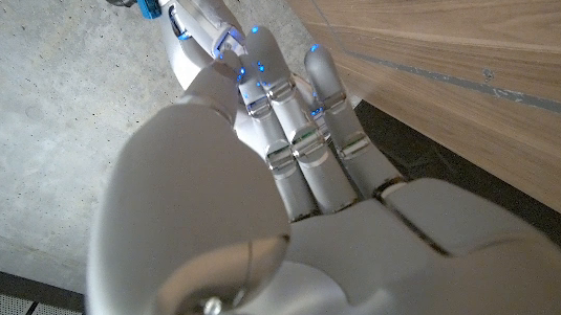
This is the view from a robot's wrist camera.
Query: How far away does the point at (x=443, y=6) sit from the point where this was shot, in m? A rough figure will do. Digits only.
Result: 0.29
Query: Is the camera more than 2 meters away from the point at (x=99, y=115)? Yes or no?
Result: No.
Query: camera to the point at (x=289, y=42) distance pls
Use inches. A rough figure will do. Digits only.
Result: 33
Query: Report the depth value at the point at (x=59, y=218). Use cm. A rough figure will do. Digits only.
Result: 91
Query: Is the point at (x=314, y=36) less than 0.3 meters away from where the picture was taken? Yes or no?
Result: No.
